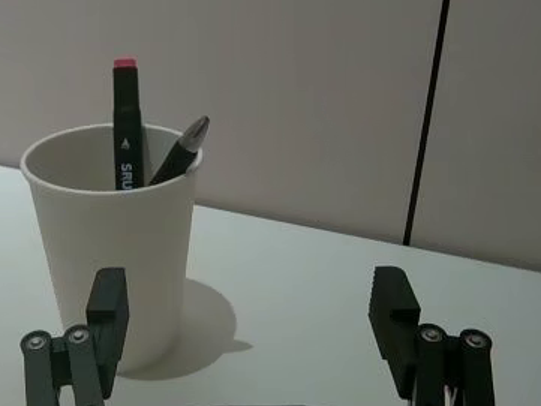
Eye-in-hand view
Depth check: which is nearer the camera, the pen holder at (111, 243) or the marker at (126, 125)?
That's the pen holder.

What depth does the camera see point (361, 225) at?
It's about 453 millimetres away.

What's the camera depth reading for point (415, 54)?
Approximately 387 millimetres.

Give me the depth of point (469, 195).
Point (469, 195) sits about 420 millimetres away.

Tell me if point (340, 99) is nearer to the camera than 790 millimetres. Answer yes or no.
Yes.

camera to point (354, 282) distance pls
About 399 millimetres from the camera.

